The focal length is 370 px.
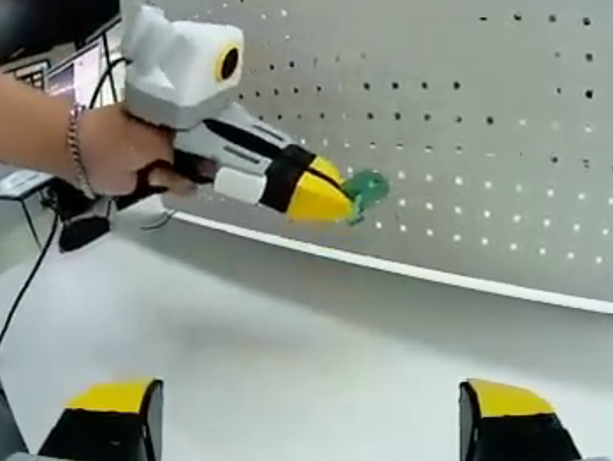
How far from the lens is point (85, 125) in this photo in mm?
226

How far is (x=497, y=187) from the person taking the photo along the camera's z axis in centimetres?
26.6

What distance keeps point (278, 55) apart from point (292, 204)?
179 mm

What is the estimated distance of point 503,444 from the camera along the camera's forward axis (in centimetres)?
6.5

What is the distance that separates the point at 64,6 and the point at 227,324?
754 mm

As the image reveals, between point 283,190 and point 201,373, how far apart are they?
0.16m

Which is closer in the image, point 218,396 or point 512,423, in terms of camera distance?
point 512,423

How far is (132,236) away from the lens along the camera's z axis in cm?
54.3

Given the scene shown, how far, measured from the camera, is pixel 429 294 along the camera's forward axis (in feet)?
1.06

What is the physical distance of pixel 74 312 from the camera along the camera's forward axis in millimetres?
364

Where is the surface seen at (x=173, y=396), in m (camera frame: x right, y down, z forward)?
(-0.101, 0.128, 0.252)

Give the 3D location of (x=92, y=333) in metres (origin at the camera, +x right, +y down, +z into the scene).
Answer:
(-0.220, 0.109, 0.328)

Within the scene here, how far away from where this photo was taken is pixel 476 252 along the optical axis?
0.992 feet

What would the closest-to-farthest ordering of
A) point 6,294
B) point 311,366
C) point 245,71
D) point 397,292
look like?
point 311,366
point 397,292
point 245,71
point 6,294

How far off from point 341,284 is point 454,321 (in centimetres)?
11.8

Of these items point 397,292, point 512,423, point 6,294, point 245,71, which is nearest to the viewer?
point 512,423

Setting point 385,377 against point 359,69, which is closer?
point 385,377

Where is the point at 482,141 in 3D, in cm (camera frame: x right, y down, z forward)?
(13.5, -6.7, 25.8)

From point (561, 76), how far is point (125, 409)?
29.7 cm

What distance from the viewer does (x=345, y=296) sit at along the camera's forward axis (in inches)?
13.49

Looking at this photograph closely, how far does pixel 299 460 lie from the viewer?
0.643 feet

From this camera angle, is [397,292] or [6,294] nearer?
[397,292]

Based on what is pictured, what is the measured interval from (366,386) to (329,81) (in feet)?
0.83
